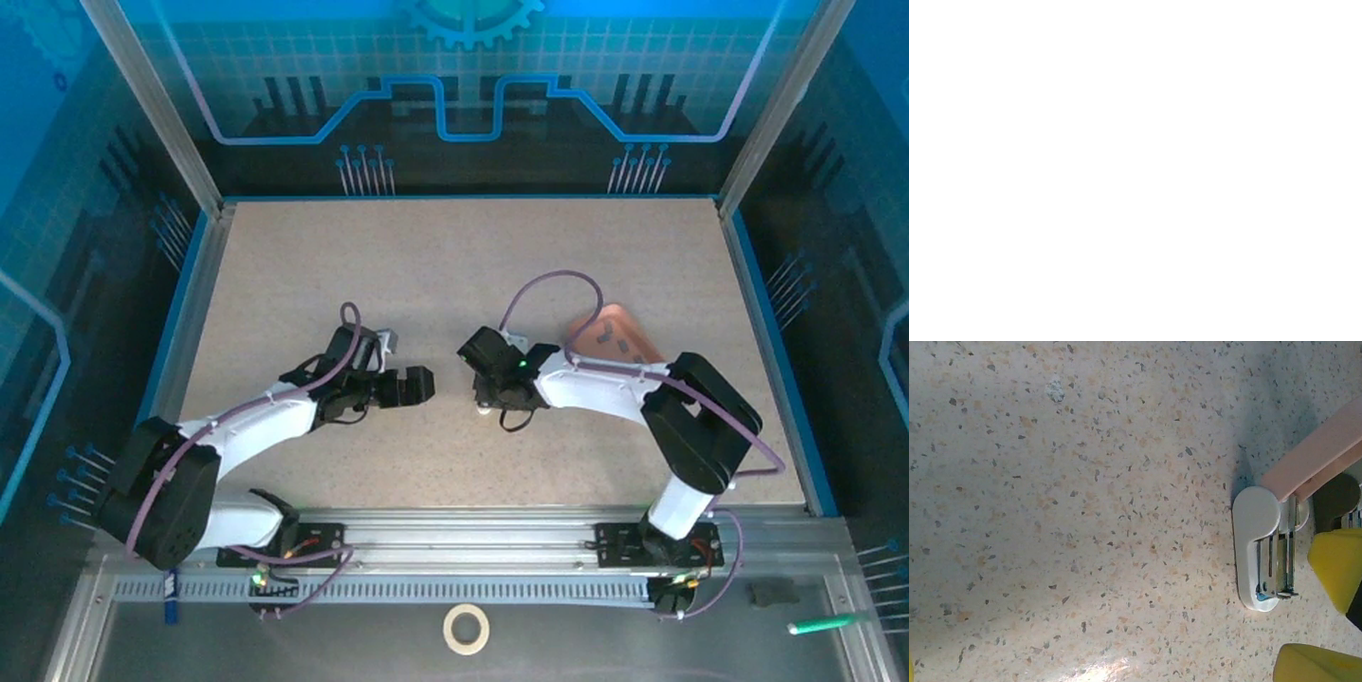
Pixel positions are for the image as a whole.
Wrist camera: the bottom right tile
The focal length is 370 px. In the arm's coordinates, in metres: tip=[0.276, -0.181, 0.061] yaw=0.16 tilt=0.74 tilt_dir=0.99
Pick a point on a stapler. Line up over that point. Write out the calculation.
Stapler: pixel (1257, 546)
Going straight down, the gripper lands at: (1020, 625)
Offset right in the image: about 0.119 m
Offset up in the image: about 0.028 m
Image right, in the arm's axes = (cos(yaw), sin(yaw)) = (cos(0.16), sin(0.16)) = (0.987, 0.159)
Image up, in the arm's axes = (-sin(yaw), cos(yaw)) = (-0.159, 0.987)
Move = offset right * image right + offset up * image up = 0.119 * (0.987, 0.159) + 0.028 * (-0.159, 0.987) = (0.113, 0.047) m
Goal = tip + move = (0.276, -0.181) + (0.113, 0.047) = (0.389, -0.134) m
Distance to move = sqrt(0.113^2 + 0.047^2) = 0.122 m
Lined up already (within 0.02 m)? 0.122 >= 0.02, so no
